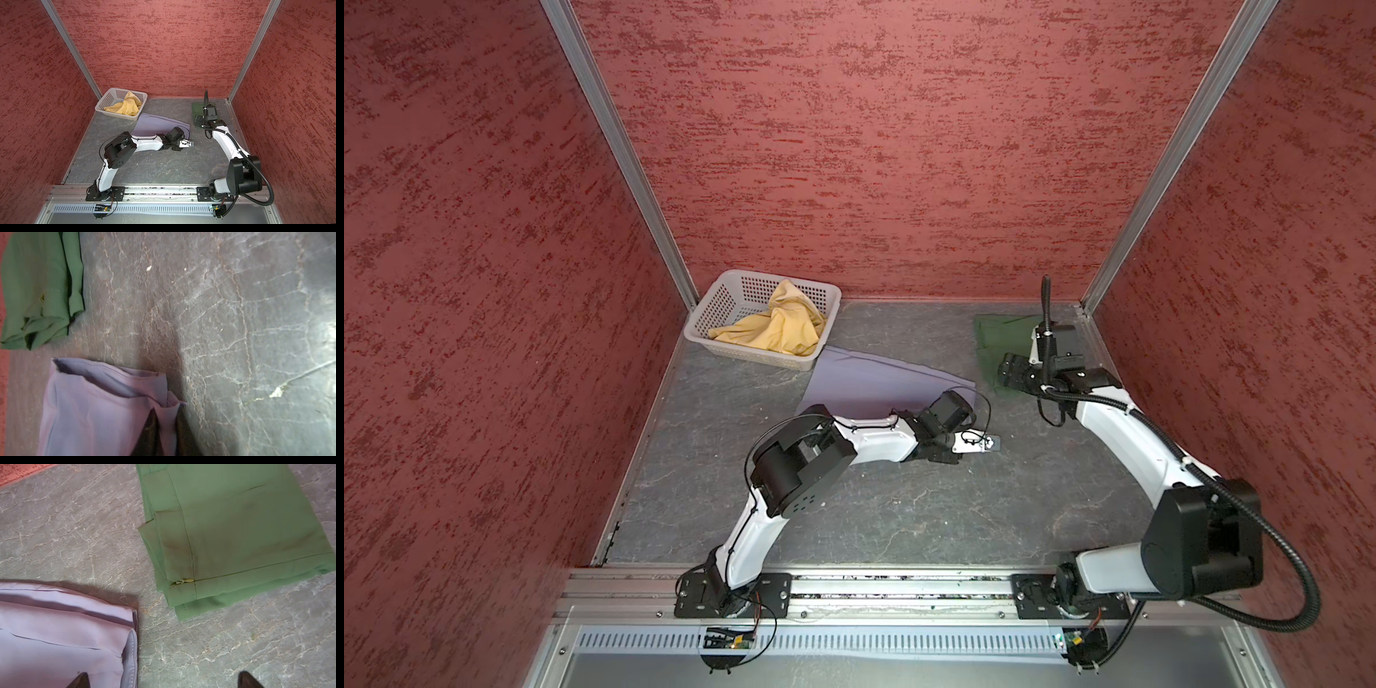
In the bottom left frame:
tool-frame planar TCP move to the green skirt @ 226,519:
3.2 inches to the right / 2.2 inches up
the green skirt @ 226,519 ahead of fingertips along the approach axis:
6.8 inches
